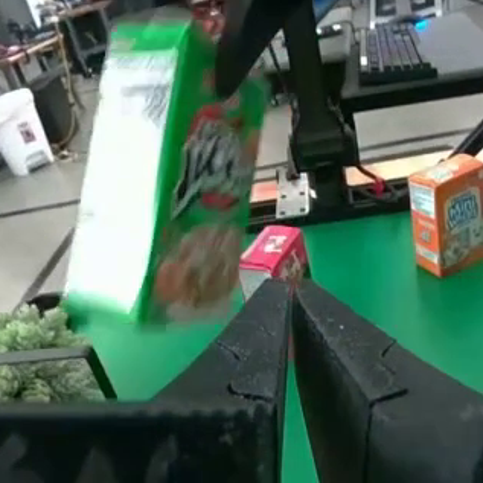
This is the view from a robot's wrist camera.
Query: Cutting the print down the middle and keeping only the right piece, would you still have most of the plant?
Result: No.
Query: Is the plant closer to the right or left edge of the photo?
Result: Left.
